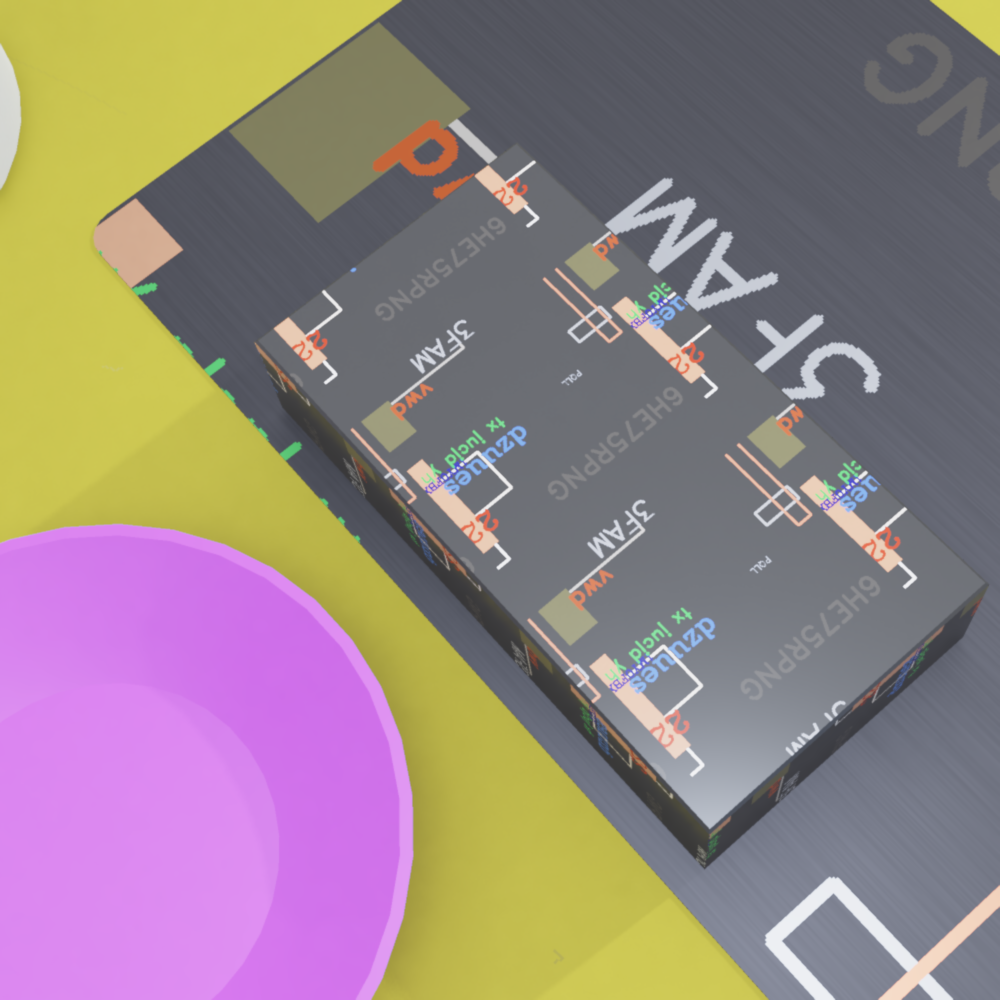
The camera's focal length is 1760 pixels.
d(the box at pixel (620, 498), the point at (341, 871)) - 11.0 centimetres.
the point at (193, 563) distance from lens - 43.8 centimetres.
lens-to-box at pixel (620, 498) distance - 41.8 centimetres.
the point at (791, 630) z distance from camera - 40.1 centimetres.
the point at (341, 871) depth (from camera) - 41.3 centimetres.
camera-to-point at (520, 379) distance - 43.2 centimetres.
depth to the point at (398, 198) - 50.2 centimetres.
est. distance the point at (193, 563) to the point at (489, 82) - 17.4 centimetres.
